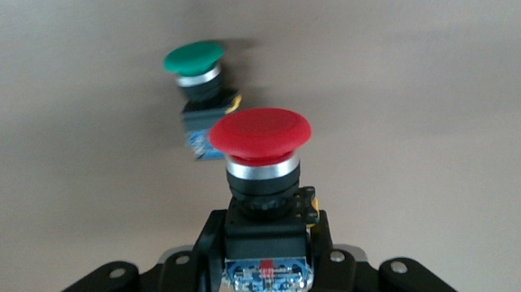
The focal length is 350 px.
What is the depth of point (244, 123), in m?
0.142
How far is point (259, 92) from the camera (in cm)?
25.8
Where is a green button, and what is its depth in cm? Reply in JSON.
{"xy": [195, 59], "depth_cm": 22.3}
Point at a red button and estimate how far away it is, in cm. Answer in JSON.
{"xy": [257, 137], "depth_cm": 13.0}
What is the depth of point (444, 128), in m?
0.263
